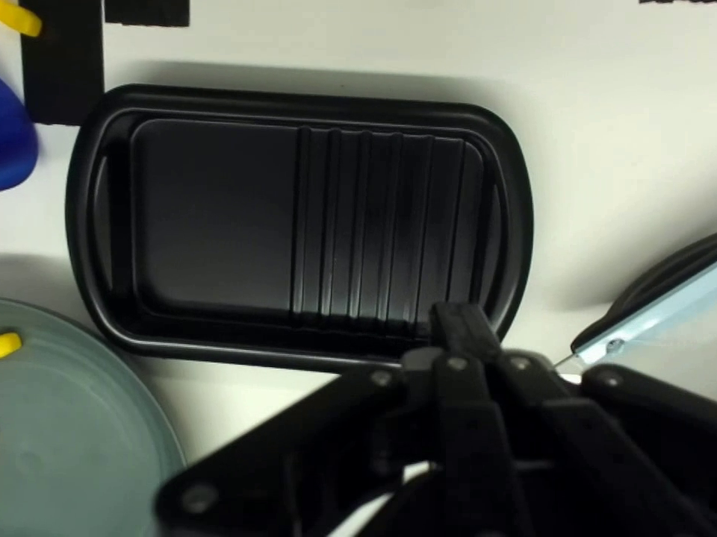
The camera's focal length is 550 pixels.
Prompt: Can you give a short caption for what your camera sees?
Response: A black ridged tray on a white surface, with a robot gripper in the foreground.

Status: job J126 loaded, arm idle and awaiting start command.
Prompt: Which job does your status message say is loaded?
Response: J126

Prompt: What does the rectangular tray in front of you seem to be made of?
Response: Black plastic

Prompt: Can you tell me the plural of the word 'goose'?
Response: Geese

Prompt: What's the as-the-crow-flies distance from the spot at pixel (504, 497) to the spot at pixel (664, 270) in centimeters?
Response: 27 cm.

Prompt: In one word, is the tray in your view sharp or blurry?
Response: Sharp

